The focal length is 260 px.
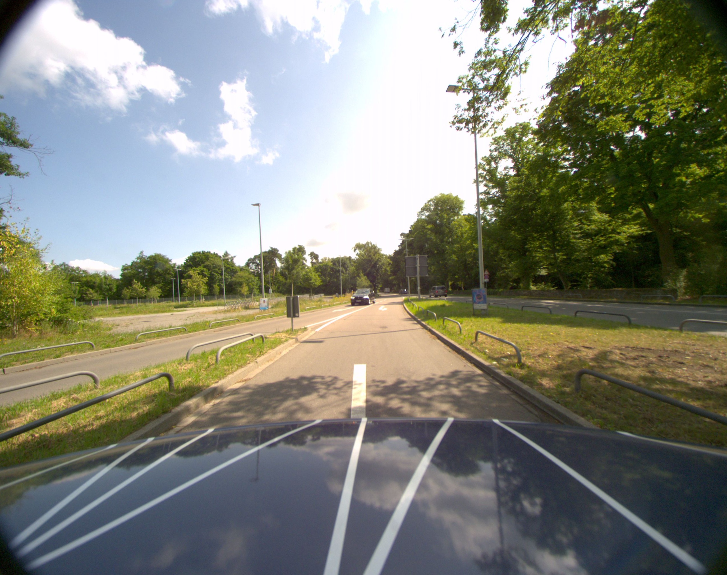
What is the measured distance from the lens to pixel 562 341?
6.24 m

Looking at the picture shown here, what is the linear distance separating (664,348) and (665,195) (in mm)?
16934

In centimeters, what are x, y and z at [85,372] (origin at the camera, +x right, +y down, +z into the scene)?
(-684, 200, 624)

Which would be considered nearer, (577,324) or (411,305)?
(577,324)

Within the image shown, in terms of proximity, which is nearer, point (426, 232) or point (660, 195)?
point (660, 195)

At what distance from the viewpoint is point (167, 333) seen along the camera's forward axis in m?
10.2

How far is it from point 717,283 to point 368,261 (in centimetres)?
5200

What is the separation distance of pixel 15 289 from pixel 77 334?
104 inches

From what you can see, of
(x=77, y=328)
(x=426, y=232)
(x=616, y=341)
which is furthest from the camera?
(x=426, y=232)

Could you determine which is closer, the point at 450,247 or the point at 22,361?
the point at 22,361

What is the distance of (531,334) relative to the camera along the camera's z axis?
7.27 metres

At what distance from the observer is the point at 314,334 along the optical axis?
9.65 metres

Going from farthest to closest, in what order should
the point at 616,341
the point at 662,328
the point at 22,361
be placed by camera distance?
the point at 662,328 → the point at 22,361 → the point at 616,341

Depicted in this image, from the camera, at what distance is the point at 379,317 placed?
15.0m

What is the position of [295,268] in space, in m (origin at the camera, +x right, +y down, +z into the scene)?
(-7.57, -2.36, 27.96)

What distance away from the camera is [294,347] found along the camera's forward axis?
7511 mm

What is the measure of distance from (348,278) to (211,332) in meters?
62.5

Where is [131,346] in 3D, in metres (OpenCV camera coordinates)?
(-8.12, 1.97, 8.90)

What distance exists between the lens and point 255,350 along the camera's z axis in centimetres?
651

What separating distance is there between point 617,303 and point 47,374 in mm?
26784

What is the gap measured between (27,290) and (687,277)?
3355 cm

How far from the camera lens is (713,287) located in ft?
48.7

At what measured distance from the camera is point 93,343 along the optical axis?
994cm
